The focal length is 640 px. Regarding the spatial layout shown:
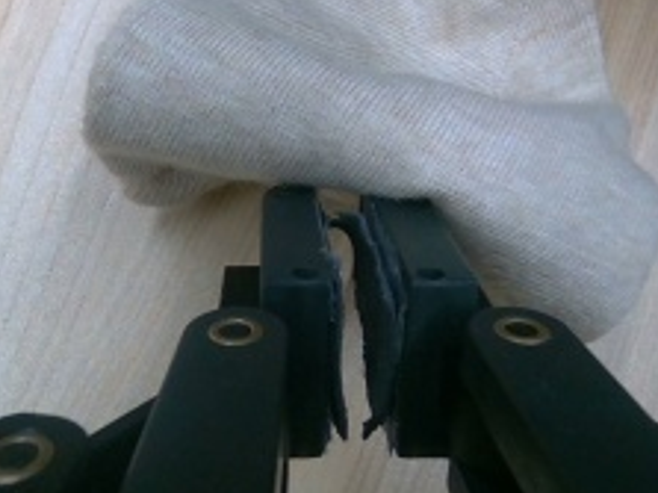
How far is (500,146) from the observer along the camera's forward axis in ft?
0.284

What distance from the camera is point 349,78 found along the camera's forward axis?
0.086 meters

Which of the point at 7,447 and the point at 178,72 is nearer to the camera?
the point at 7,447

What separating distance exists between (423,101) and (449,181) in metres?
0.011

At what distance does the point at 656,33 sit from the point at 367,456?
110 millimetres

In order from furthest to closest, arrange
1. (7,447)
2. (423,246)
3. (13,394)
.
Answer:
(13,394), (423,246), (7,447)

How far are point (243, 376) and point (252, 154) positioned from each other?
0.034 metres

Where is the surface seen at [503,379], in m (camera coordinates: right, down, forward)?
(0.017, 0.013, 0.064)

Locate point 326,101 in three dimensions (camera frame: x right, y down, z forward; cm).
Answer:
(0.0, -1.9, 8.4)

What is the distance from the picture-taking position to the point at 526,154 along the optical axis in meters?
0.087

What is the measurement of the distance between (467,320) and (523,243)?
0.66 inches

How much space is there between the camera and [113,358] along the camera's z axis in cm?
12.3

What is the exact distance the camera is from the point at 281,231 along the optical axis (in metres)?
0.085

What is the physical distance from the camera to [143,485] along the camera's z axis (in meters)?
0.052

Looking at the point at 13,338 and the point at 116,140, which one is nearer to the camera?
the point at 116,140

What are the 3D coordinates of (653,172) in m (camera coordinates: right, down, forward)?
(0.068, -0.016, 0.138)

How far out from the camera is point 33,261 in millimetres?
126

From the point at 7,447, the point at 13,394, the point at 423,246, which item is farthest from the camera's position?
the point at 13,394

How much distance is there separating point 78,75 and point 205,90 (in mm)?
65

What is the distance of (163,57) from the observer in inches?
3.28

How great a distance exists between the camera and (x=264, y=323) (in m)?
0.074

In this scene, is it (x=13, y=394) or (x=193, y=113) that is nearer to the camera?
(x=193, y=113)

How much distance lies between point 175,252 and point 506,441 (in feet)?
0.273
